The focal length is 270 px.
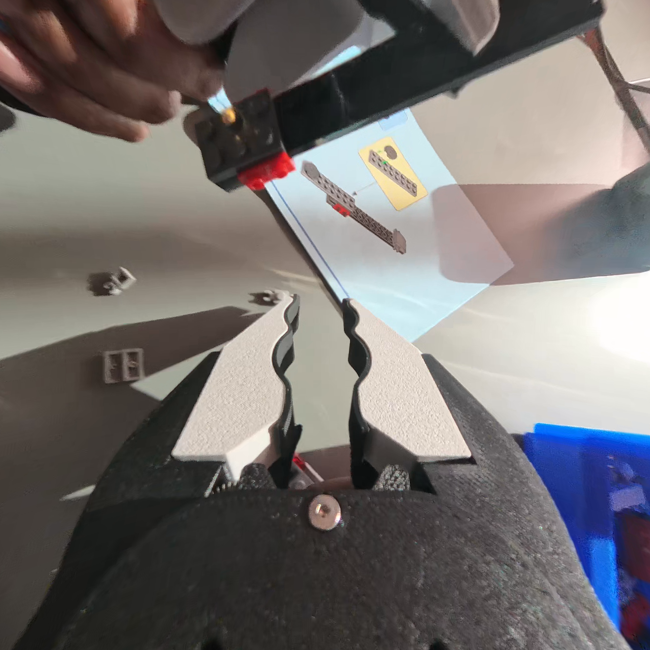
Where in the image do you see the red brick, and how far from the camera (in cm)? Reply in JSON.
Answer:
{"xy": [267, 172], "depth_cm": 7.8}

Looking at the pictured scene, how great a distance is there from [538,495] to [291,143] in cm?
10.3

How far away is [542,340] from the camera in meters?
0.191

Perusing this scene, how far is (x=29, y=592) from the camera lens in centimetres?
12.0

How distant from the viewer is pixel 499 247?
0.650 ft

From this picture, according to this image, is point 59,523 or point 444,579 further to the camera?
point 59,523

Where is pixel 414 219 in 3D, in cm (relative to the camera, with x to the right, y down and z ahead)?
(6.2, -7.3, 18.9)

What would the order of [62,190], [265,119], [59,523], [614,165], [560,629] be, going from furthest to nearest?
[614,165], [62,190], [59,523], [265,119], [560,629]

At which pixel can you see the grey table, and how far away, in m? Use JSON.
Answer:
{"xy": [105, 218], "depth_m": 0.153}

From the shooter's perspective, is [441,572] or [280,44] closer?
[441,572]

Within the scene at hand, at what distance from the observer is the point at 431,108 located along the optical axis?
208 mm

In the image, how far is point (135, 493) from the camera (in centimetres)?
5.6

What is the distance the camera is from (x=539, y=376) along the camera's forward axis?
185 millimetres

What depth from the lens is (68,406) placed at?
0.135m

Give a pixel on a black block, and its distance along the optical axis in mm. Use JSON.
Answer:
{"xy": [239, 141], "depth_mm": 75}

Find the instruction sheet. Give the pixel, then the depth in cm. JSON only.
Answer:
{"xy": [387, 263], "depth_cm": 17.9}

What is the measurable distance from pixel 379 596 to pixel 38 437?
0.562ft

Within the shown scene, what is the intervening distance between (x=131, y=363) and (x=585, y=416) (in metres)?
0.284

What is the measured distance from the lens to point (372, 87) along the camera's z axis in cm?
6.8

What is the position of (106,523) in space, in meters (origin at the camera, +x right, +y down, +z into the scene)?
(-0.041, 0.037, 0.052)

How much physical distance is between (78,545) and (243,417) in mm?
36
